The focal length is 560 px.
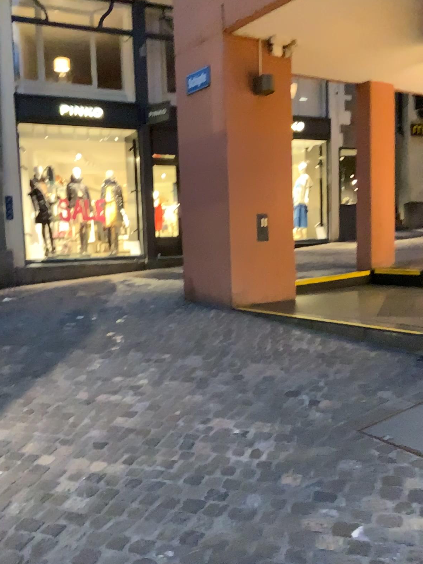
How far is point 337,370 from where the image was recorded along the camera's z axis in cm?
385

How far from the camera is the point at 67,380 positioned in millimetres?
4027

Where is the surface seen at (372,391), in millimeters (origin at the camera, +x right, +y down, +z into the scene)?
(981, 666, 3436)

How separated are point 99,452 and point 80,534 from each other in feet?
2.30

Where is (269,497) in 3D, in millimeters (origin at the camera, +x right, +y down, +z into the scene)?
(242, 905, 2371)

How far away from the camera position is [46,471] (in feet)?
8.99

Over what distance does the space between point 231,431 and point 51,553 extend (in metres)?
1.19

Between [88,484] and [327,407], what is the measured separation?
55.6 inches

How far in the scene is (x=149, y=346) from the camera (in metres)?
4.75

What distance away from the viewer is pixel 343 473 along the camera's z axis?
2503 millimetres

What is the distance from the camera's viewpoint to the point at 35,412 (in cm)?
348

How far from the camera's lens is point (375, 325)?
4.45 metres

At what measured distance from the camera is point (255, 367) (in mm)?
4041

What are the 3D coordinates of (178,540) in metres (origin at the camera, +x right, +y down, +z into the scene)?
(-0.12, 0.97, 2.13)

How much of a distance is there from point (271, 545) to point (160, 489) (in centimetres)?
63

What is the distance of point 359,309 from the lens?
15.9 ft
